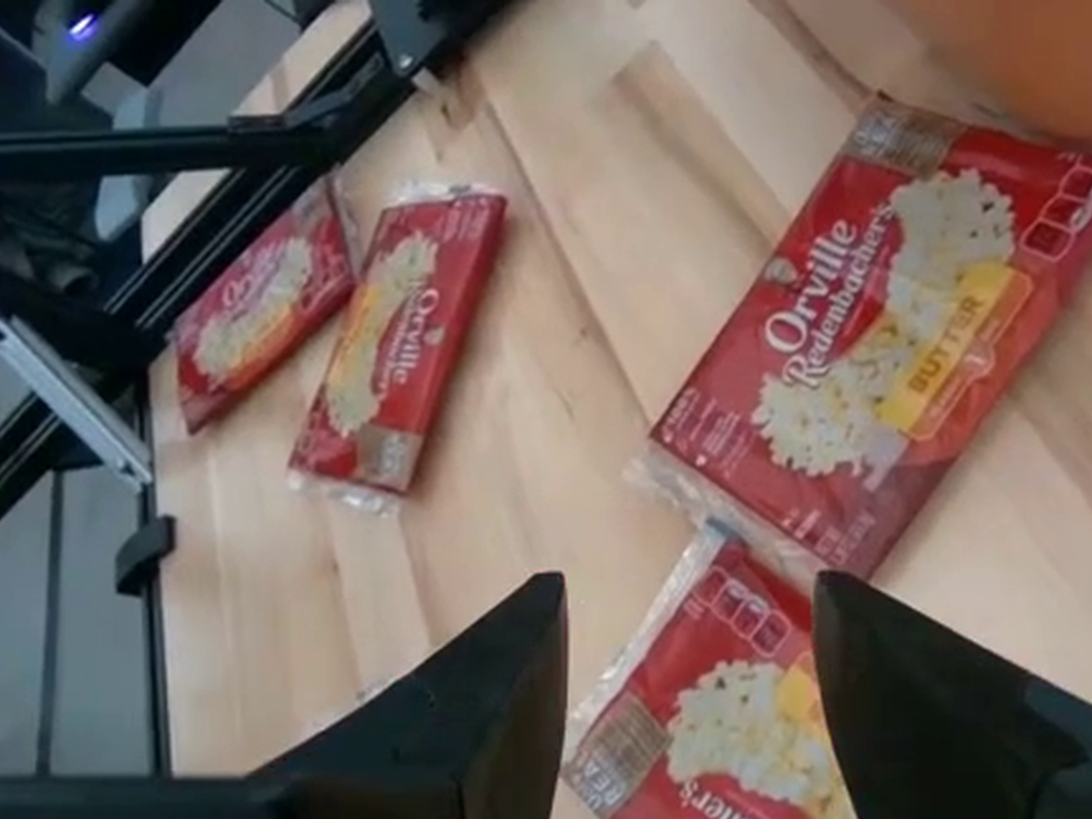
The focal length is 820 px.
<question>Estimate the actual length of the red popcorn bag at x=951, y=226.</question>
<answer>162 mm</answer>
